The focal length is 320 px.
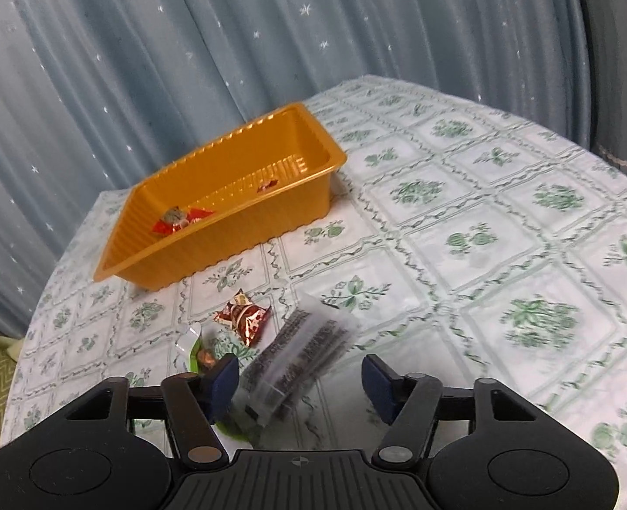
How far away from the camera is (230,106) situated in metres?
0.72

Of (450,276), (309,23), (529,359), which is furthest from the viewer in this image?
(309,23)

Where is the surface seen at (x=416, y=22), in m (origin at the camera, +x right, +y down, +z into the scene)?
(0.295, -0.664, 0.719)

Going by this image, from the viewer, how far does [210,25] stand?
588 millimetres

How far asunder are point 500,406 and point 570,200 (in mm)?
244

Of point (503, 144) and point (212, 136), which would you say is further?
point (212, 136)

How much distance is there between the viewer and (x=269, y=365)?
0.19 m

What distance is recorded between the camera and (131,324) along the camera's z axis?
1.012 feet

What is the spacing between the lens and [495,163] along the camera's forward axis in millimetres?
291

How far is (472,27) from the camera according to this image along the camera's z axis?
664 mm

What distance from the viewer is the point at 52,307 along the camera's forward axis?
421 mm

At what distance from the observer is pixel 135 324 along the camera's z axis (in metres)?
0.30

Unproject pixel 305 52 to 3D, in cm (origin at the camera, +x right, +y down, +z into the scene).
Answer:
(-1.6, -50.6, 69.7)

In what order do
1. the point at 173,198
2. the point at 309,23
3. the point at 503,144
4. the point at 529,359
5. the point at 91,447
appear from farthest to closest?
the point at 309,23 → the point at 173,198 → the point at 503,144 → the point at 529,359 → the point at 91,447

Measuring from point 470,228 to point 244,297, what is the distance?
193 mm

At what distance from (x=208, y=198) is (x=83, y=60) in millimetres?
593

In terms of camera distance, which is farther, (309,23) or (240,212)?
(309,23)

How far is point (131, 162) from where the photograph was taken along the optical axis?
29.54 inches

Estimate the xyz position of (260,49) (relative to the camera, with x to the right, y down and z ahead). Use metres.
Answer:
(-0.126, -0.517, 0.693)

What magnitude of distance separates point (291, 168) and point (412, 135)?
0.534 ft

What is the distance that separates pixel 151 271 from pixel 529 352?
332mm

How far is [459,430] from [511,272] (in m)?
0.12

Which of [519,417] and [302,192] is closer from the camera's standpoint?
[519,417]
